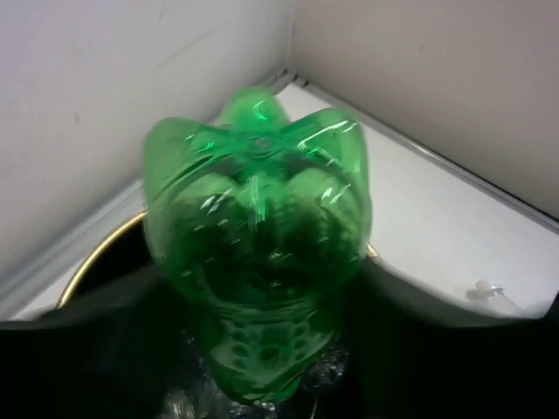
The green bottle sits 0.056 m from the gripper's fingertips.
